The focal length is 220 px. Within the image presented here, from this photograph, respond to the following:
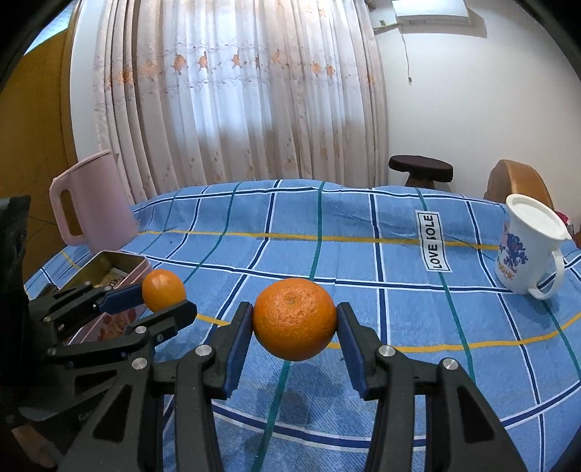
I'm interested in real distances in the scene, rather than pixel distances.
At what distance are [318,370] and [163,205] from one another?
0.448 meters

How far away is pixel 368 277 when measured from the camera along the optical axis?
9.10 inches

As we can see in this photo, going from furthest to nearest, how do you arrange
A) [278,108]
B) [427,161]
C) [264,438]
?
[427,161], [278,108], [264,438]

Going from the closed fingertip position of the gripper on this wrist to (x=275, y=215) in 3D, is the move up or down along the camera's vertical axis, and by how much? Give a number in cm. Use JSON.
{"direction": "up", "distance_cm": 8.8}

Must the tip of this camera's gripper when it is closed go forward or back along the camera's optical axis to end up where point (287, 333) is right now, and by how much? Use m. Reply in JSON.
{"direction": "back", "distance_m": 0.030}

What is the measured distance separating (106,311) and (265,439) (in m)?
0.144

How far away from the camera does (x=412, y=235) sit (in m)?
0.263

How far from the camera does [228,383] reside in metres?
0.063

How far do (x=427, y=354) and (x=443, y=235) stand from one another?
0.176m

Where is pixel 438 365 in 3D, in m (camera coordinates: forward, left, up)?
(0.062, -0.054, -0.044)

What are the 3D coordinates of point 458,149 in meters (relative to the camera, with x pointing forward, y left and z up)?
(1.616, -1.667, 1.014)

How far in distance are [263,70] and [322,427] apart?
5.023 ft

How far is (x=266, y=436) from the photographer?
0.109m

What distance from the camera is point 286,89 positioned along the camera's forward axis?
1143 millimetres

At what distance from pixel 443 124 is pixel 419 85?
47.9 centimetres

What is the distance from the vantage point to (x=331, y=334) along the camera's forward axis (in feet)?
0.346

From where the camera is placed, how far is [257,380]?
0.147 m

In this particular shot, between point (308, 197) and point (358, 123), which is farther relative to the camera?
point (358, 123)

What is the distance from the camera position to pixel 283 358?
0.105 meters

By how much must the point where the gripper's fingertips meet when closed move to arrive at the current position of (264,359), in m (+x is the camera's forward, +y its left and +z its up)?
(0.034, 0.024, -0.052)

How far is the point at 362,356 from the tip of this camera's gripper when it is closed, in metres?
0.064

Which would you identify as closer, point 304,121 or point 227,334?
point 227,334

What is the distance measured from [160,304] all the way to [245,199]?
25.8 centimetres

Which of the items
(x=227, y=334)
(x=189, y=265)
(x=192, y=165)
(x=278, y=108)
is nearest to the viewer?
(x=227, y=334)

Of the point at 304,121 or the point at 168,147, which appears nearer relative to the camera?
the point at 168,147

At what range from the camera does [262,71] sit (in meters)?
1.024

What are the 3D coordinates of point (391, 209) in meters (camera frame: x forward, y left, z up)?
(0.277, -0.132, 0.055)
